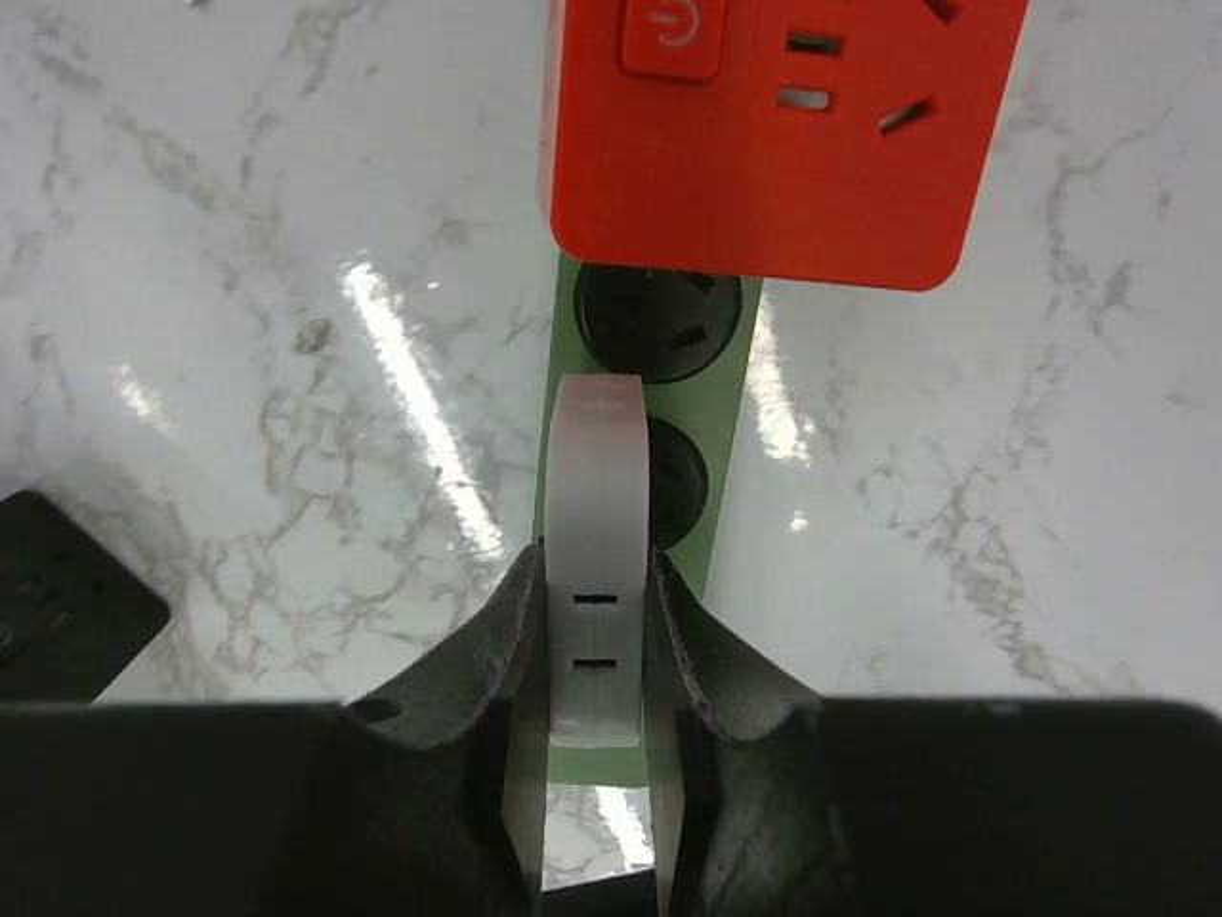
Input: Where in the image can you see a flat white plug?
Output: (598,480)
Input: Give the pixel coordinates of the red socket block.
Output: (785,134)
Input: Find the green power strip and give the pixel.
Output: (699,396)
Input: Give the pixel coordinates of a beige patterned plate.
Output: Not in the image.
